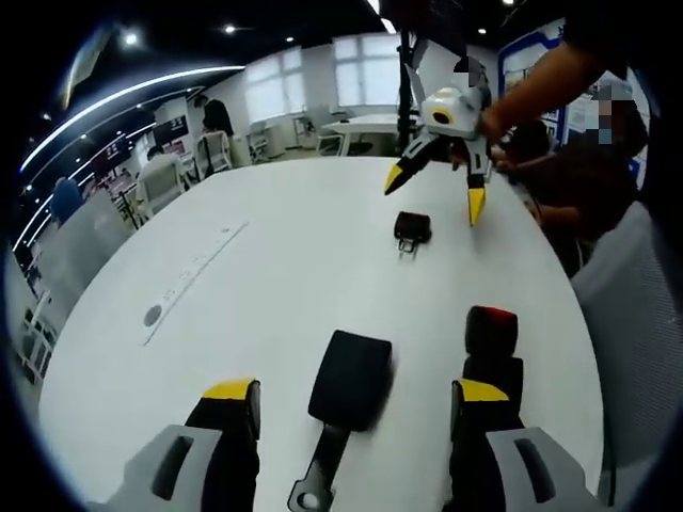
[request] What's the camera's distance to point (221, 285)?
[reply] About 27.4 centimetres.
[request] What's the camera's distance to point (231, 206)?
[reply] About 47.7 centimetres.
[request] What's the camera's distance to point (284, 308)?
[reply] About 23.8 centimetres.
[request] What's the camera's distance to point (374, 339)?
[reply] About 17.0 centimetres.
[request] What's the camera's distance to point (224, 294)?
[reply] About 26.0 centimetres.
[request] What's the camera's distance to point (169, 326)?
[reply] About 22.4 centimetres.
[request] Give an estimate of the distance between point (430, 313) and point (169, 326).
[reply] They're about 32.7 centimetres apart.
